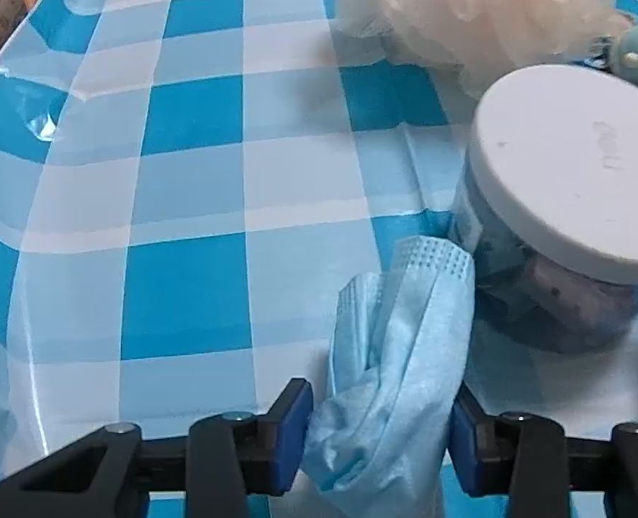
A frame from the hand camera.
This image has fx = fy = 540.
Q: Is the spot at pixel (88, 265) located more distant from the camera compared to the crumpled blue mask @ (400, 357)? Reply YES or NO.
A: YES
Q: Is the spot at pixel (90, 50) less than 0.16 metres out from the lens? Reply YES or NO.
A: NO
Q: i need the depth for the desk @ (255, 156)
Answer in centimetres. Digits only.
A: 26.5
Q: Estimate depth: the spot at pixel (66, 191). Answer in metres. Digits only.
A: 0.256
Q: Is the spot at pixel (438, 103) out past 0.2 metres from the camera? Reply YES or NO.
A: YES
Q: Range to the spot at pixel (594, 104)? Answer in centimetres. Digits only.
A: 18.2
